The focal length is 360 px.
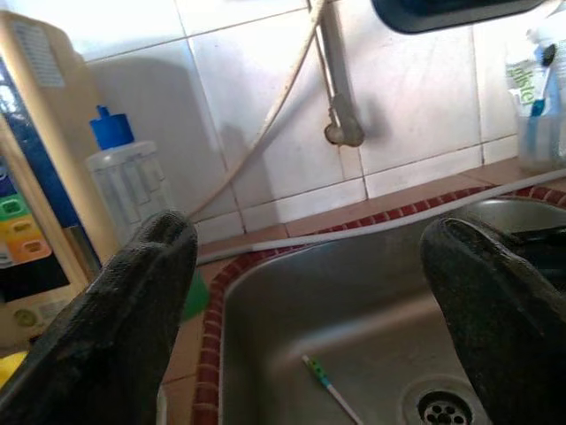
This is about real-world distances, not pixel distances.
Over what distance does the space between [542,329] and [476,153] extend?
54.7cm

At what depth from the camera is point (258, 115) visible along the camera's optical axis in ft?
1.560

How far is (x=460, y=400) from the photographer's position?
1.183 feet

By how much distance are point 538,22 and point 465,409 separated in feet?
1.691

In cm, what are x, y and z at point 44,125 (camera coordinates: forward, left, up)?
(27.9, 19.0, 7.0)

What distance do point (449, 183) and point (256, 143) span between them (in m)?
0.283

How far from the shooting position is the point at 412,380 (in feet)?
1.306

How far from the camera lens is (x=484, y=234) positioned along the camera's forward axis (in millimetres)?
85

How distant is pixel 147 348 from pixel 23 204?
298 mm

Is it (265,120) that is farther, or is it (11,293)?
(265,120)

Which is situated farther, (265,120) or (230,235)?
(230,235)

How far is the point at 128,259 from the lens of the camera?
0.071 m

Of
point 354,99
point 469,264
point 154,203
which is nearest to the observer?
point 469,264

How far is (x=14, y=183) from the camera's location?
11.37 inches

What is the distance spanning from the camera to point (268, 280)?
1.444 feet

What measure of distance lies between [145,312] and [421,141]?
521 millimetres

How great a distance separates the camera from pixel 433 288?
0.095m

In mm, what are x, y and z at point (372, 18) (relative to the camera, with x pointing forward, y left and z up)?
(464, -115, 256)

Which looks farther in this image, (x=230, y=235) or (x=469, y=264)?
(x=230, y=235)

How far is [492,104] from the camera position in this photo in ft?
1.708

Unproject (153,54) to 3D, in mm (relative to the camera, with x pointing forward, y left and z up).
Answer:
(439, 164, 197)

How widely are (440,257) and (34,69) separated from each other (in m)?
0.326

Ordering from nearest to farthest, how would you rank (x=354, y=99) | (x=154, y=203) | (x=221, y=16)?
1. (x=154, y=203)
2. (x=221, y=16)
3. (x=354, y=99)
